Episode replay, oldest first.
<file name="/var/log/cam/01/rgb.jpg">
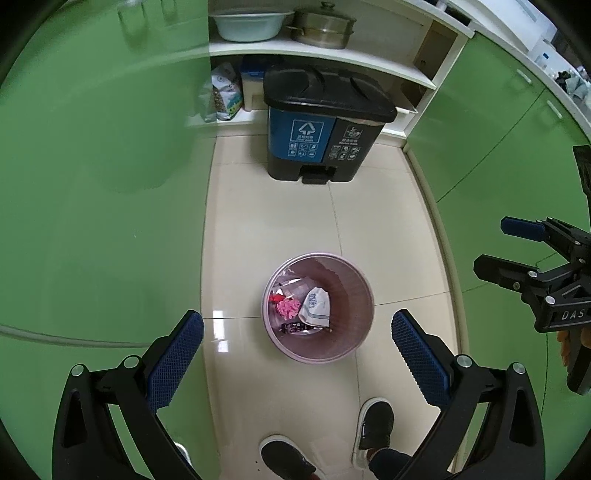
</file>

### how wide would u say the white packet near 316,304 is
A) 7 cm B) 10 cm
A

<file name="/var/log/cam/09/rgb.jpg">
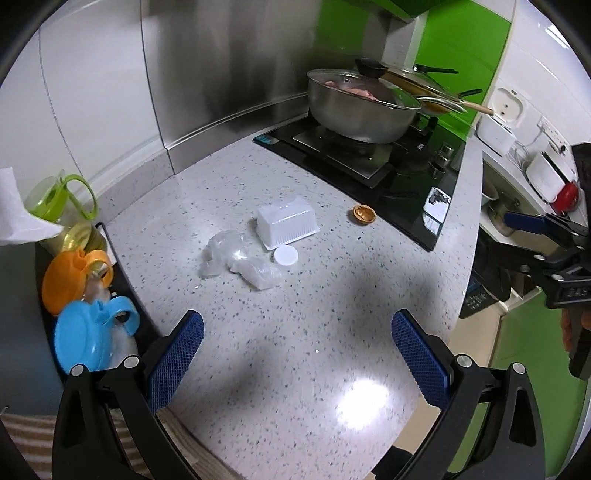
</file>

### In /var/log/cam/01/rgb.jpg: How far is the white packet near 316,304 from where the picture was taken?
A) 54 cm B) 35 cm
A

